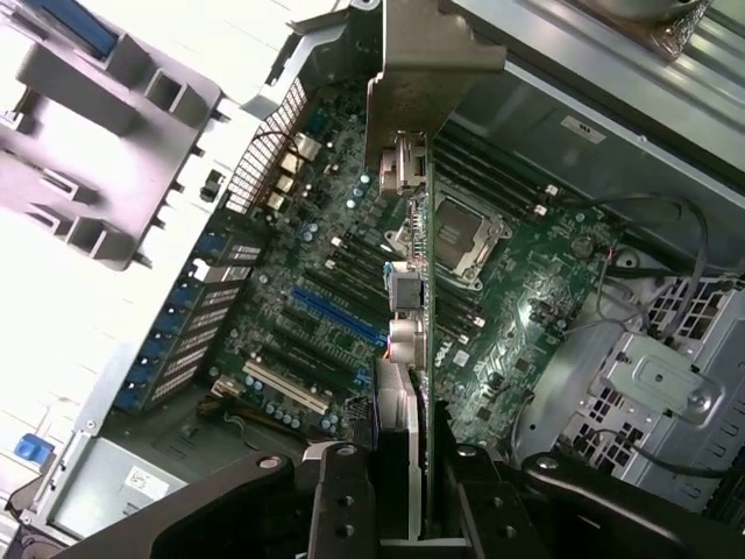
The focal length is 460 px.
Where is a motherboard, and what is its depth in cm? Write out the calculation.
Location: (518, 256)
Opposite edges: (252, 212), (541, 371)
Size in the image = √((541 − 252)² + (371 − 212)²) = 330 px
Real size ≈ 30.4 cm
Depth = focal length × real size ÷ size in the image = 460 × 30.4 ÷ 330 = 42.4 cm
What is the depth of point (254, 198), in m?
0.389
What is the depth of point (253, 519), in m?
0.096
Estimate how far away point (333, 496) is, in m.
0.088
